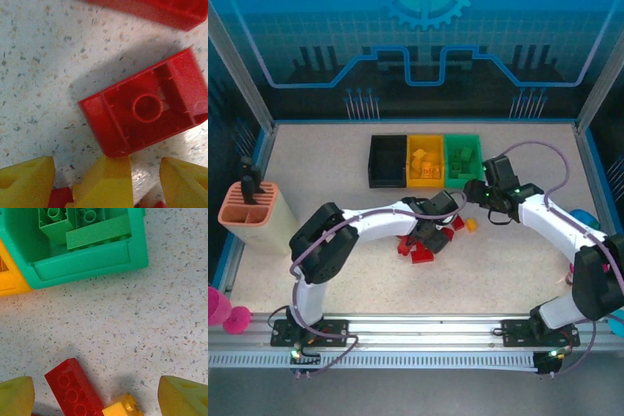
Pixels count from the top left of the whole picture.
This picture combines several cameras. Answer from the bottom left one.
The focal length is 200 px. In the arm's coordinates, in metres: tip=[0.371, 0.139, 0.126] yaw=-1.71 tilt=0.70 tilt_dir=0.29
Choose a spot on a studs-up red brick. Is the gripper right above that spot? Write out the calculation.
Studs-up red brick: pixel (74, 394)
Going straight down, the gripper lands at: (133, 364)
Error right in the picture ≈ -0.055 m
Error up in the picture ≈ -0.028 m
Picture right, in the arm's axes = (cos(yaw), sin(yaw)) = (cos(-1.71), sin(-1.71)) = (-0.139, -0.990)
Picture up, in the arm's axes = (-sin(yaw), cos(yaw)) = (0.990, -0.139)
Move = error right · picture right + error up · picture up = -0.055 · (-0.139, -0.990) + (-0.028) · (0.990, -0.139) = (-0.020, 0.058) m
Goal = tip + move = (0.371, 0.139) + (-0.020, 0.058) = (0.351, 0.197) m
Length of the move = √((-0.020)² + 0.058²) = 0.061 m
Lined up (within 0.02 m)? 0.061 ≥ 0.02, so no
